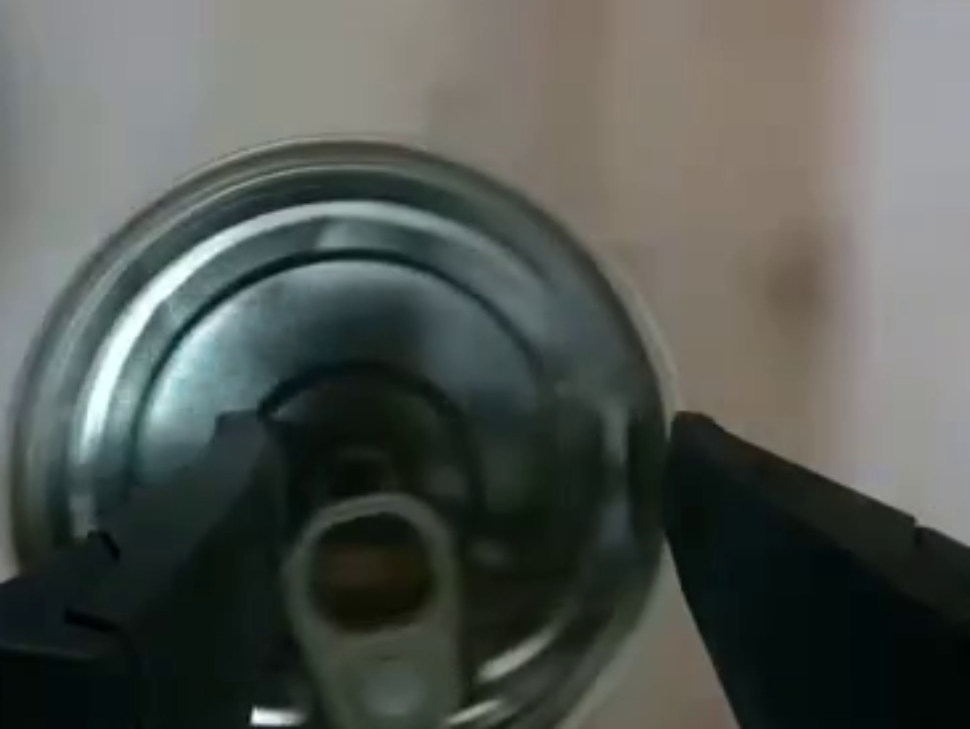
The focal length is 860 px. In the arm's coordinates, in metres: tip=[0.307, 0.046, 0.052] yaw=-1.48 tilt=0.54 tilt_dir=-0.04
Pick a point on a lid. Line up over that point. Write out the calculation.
Lid: pixel (343, 359)
Going straight down, the gripper lands at: (445, 464)
Offset right in the picture ≈ -0.016 m
Offset up in the picture ≈ 0.016 m
Picture right, in the arm's axes = (cos(yaw), sin(yaw)) = (cos(-1.48), sin(-1.48)) = (0.091, -0.996)
Picture up, in the arm's axes = (-sin(yaw), cos(yaw)) = (0.996, 0.091)
Move = offset right * picture right + offset up * picture up = -0.016 * (0.091, -0.996) + 0.016 * (0.996, 0.091) = (0.014, 0.017) m
Target = tip + move = (0.307, 0.046) + (0.014, 0.017) = (0.321, 0.063) m
Distance to move = sqrt(0.014^2 + 0.017^2) = 0.022 m
Lined up before moving (within 0.02 m)? 0.022 >= 0.02, so no
